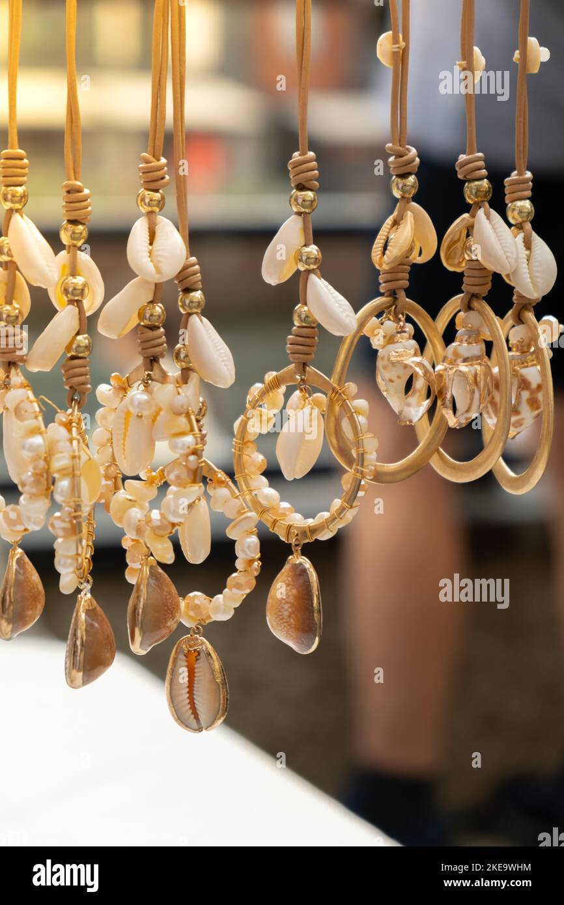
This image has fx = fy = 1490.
In this image, the depth of the brown spotted shell at 296,605 is roughly 0.36 m.
In this image, the depth of the gold hoop at 505,402 is roughly 0.35 m.
In this image, the depth of the gold-rimmed cowrie shell at 197,685 is roughly 0.36 m.
In this image, the depth of the dangling shell charm at 464,375 is roughly 0.35 m.
